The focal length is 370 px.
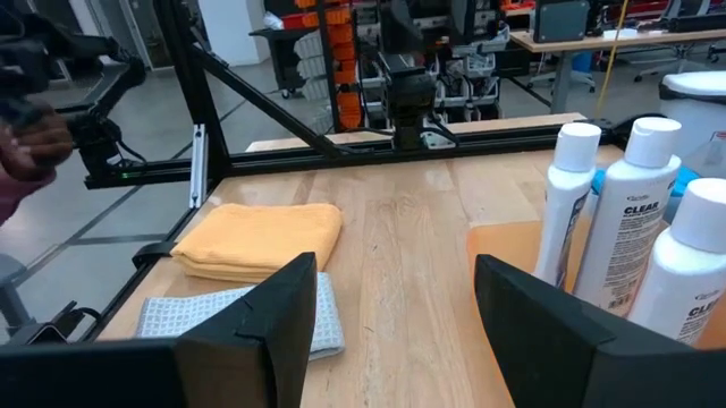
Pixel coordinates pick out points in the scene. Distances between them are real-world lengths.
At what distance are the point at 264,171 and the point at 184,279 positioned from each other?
0.953ft

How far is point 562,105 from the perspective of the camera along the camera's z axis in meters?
2.381

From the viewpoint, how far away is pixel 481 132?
715 mm

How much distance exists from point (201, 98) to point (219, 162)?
120mm

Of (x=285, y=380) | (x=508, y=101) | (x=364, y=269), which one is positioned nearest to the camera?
(x=285, y=380)

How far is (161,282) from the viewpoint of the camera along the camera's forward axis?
0.450 m

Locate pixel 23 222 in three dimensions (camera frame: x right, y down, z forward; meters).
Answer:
(-2.348, 0.117, 2.500)

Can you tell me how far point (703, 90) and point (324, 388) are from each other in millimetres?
2008

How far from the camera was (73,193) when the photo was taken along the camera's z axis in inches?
111.97

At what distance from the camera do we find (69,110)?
63.7 cm

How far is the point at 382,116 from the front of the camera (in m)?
2.340

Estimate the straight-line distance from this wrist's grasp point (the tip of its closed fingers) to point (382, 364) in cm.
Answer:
24.3

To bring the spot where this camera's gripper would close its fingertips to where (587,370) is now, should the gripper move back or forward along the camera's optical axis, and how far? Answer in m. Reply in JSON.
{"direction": "back", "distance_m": 0.048}

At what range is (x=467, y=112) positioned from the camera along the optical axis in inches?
85.53

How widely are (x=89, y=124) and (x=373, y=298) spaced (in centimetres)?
60.8

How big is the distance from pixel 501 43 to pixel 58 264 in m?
2.719

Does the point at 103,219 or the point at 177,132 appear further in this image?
the point at 177,132

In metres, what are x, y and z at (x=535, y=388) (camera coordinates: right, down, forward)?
(0.035, 0.038, 0.075)

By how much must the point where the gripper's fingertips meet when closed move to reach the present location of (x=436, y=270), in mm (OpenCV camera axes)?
(71, 55, 307)

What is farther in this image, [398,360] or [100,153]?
[100,153]

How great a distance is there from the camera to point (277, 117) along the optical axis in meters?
0.650

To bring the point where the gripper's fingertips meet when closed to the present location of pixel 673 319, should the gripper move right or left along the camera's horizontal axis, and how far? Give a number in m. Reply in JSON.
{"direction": "right", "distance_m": 0.155}

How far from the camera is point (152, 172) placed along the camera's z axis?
71.3 cm

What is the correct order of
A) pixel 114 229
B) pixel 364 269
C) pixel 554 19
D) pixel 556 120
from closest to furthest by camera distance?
pixel 364 269 → pixel 556 120 → pixel 554 19 → pixel 114 229

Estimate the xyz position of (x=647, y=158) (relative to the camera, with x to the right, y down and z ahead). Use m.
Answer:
(0.197, -0.033, 0.254)

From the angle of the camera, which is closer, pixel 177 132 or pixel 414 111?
pixel 414 111

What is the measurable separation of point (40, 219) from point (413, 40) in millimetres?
3137
